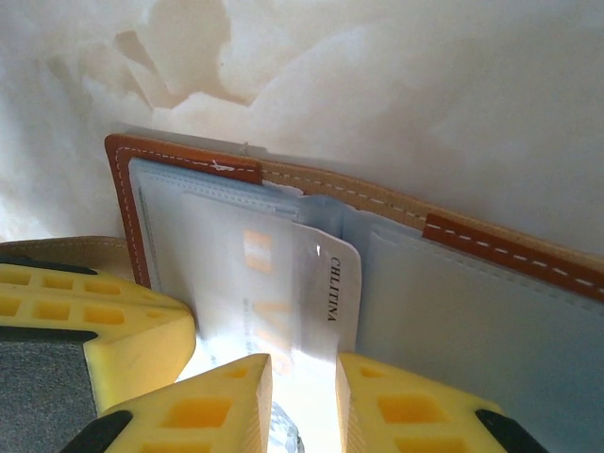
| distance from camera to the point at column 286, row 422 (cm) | 12 |
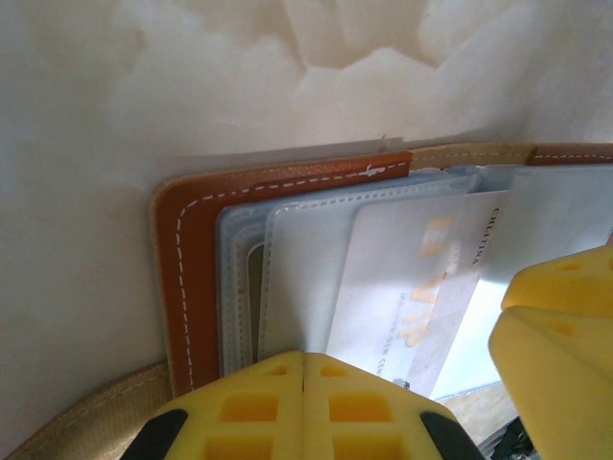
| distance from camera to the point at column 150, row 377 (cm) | 8 |
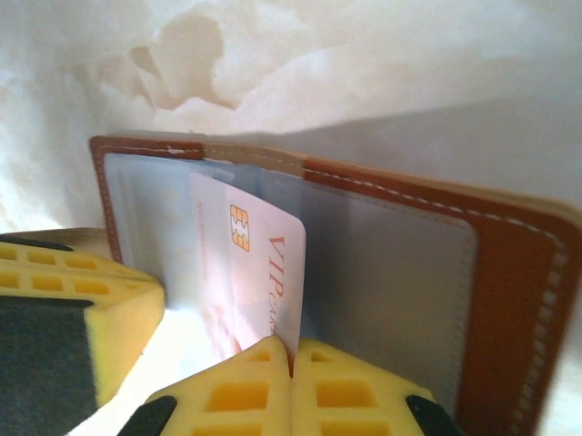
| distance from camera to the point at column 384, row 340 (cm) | 10 |
